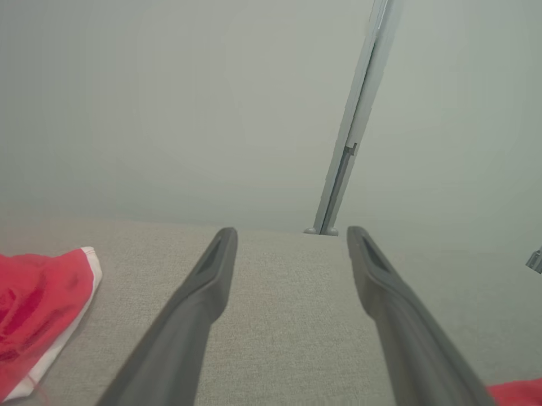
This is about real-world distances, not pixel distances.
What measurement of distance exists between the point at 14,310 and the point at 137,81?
1.711 ft

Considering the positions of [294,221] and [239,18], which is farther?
[294,221]

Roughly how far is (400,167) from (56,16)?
841mm

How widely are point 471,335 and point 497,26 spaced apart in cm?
79.5

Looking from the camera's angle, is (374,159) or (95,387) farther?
(374,159)

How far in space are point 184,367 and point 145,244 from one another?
0.339 metres

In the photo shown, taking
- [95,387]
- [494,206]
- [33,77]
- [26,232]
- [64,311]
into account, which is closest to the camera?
[95,387]

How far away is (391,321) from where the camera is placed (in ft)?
0.211

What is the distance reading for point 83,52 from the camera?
0.562m

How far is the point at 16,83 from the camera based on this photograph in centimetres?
56.1

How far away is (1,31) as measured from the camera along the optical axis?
1.720 feet

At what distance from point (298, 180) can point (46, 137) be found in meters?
0.559

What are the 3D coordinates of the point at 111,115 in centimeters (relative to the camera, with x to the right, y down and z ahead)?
(-33.1, -18.2, 61.4)

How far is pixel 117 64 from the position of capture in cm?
57.9

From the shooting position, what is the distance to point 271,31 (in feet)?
1.968

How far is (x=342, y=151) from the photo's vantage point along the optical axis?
73.6 centimetres

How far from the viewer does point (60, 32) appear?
54.3 cm

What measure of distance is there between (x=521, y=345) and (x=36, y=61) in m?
0.896

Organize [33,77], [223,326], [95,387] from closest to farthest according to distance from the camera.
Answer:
[95,387]
[223,326]
[33,77]

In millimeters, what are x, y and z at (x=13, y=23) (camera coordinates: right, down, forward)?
(-463, -323, 523)

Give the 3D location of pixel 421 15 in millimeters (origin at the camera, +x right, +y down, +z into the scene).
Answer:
(355, -445, 630)

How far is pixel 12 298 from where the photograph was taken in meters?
0.204

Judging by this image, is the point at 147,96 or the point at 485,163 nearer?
the point at 147,96
